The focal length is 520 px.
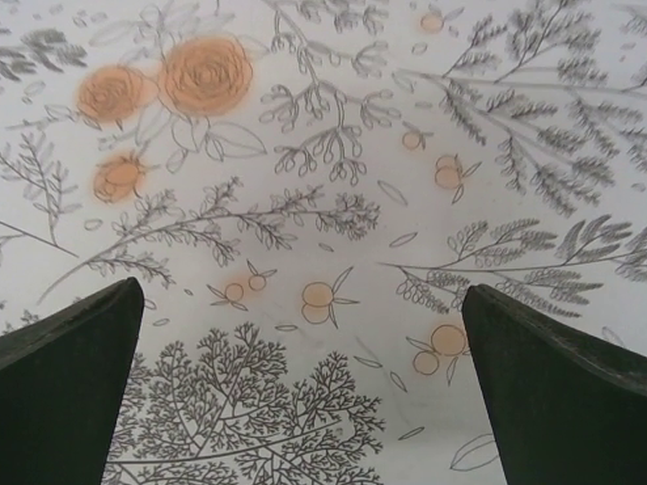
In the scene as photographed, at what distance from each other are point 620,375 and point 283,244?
12.6 cm

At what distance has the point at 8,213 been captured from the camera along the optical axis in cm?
20.0

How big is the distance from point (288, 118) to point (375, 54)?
45mm

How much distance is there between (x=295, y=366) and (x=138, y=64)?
0.466ft

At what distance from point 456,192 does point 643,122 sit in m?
0.077

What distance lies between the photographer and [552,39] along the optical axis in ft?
0.685

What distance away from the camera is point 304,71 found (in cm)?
21.0

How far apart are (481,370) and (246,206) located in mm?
103

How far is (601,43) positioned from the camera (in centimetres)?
20.7

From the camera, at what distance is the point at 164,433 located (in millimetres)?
176

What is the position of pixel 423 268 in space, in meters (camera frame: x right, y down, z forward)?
(0.036, 0.009, 0.187)

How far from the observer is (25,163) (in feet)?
0.673

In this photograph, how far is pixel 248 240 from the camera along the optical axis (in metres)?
0.192

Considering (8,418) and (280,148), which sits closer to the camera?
(8,418)

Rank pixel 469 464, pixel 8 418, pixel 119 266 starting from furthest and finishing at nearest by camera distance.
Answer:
1. pixel 119 266
2. pixel 469 464
3. pixel 8 418

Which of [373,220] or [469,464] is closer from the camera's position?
[469,464]

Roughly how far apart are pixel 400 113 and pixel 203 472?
0.489ft

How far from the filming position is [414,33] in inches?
8.37

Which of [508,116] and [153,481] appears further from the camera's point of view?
[508,116]

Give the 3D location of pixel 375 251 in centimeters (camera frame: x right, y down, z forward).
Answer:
(1.9, 0.3, 18.9)

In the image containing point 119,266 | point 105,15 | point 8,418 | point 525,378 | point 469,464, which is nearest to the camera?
point 8,418

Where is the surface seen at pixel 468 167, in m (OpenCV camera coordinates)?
(0.055, -0.029, 0.196)

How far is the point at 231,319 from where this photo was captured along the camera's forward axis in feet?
0.607
